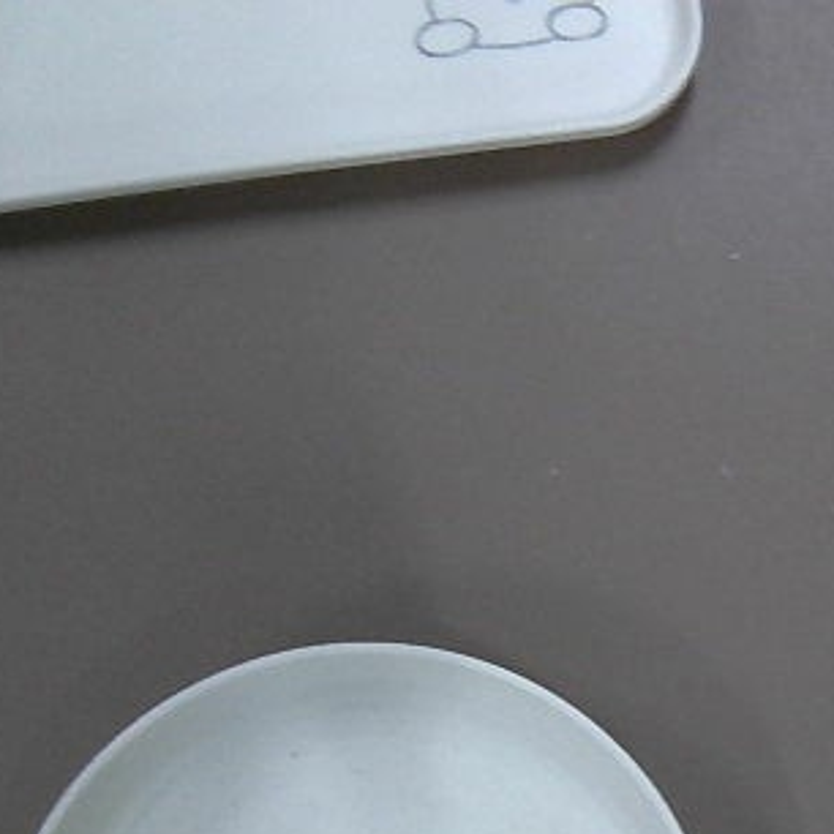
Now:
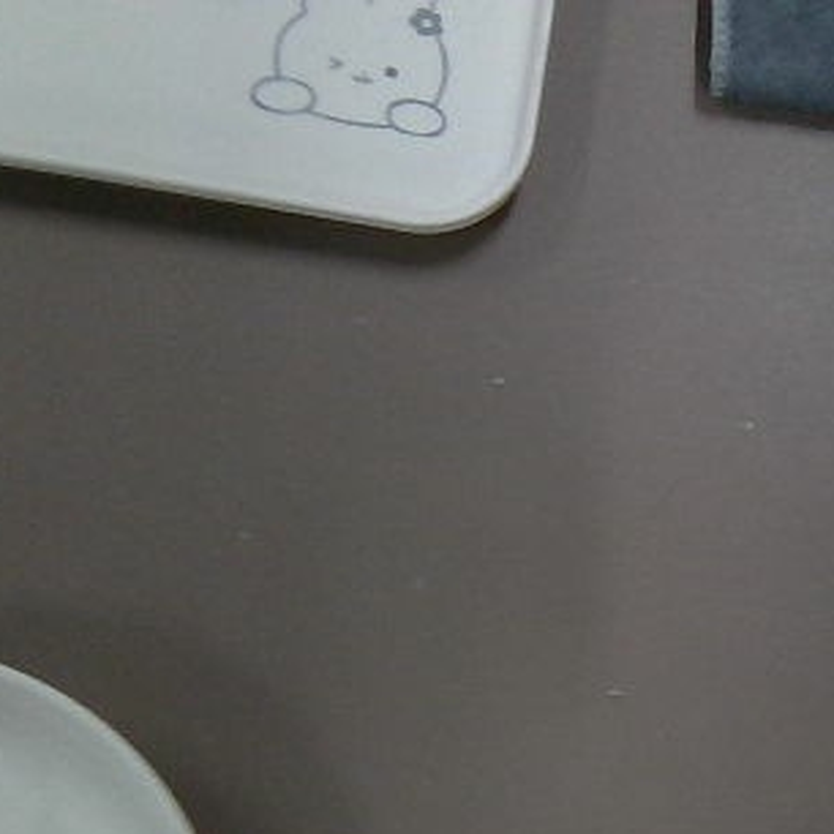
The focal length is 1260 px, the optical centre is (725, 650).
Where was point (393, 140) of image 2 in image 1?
[563, 50]
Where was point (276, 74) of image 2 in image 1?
[433, 18]
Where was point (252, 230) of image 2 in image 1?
[459, 180]
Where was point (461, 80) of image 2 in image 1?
out of view
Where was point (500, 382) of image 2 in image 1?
[736, 257]
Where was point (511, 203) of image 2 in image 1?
[693, 80]
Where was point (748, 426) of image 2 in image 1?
out of view
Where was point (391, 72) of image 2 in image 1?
out of view
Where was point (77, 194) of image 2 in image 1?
[288, 195]
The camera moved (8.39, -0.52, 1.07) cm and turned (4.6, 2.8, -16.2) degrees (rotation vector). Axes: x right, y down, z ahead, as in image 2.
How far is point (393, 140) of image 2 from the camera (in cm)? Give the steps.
Same point in image 1: (563, 50)
Lens distortion: small
Corrected for the turn = (563, 50) rotated by (-4.6, -2.8, 16.2) degrees = (663, 138)
Parallax in x = 663 - 393 = 270 px
Pixels from centre = 663 - 725 = -62 px
Depth = (focal length * move right - pixels from centre * move ahead) / parallax = (1260 * 8.39 - (-62) * 1.07) / 270 = (10571.4 - (-66.34)) / 270 = 10637.74 / 270 = 39.4 cm
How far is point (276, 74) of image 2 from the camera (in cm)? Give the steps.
Same point in image 1: (433, 18)
Lens distortion: small
Corrected for the turn = (433, 18) rotated by (-4.6, -2.8, 16.2) degrees = (550, 72)
Parallax in x = 550 - 276 = 274 px
Pixels from centre = 550 - 725 = -175 px
Depth = (focal length * move right - pixels from centre * move ahead) / parallax = (1260 * 8.39 - (-175) * 1.07) / 274 = (10571.4 - (-187.25)) / 274 = 10758.65 / 274 = 39.3 cm
